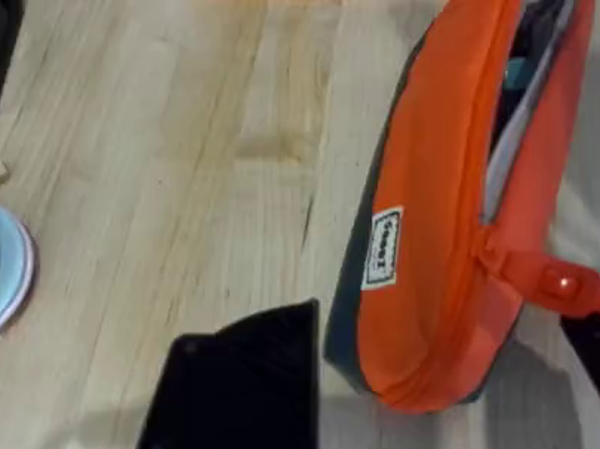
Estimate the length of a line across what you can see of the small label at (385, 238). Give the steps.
Real size ≈ 3.6 cm
Endpoints: (377, 287), (390, 208)
Apparent size = √((390 − 377)² + (287 − 208)²) = 80 px
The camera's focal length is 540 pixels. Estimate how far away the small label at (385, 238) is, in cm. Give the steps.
Distance from the camera = focal length × real size ÷ apparent size = 540 × 3.6 ÷ 80 = 24.3 cm
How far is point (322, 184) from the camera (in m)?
0.299
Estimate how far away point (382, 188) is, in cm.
25.3
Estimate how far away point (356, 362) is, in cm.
25.5
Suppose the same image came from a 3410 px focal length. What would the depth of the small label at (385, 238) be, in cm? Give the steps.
Distance from the camera = focal length × real size ÷ apparent size = 3410 × 3.6 ÷ 80 = 153.4 cm
